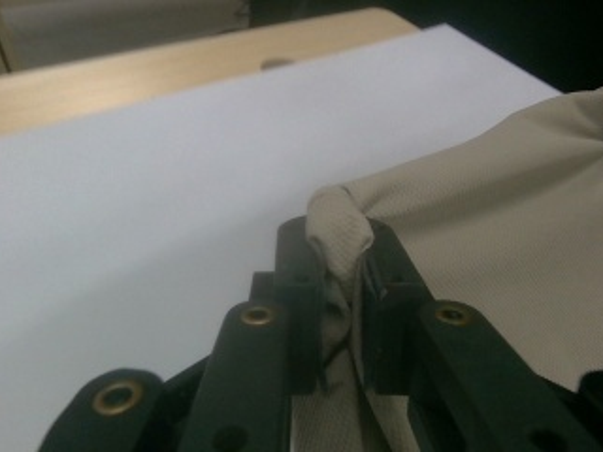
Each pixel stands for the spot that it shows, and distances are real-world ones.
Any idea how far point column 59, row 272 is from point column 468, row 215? 194mm
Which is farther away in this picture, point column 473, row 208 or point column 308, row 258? Point column 473, row 208
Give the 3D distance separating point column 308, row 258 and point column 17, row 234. 197mm
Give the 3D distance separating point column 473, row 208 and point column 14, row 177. 252mm
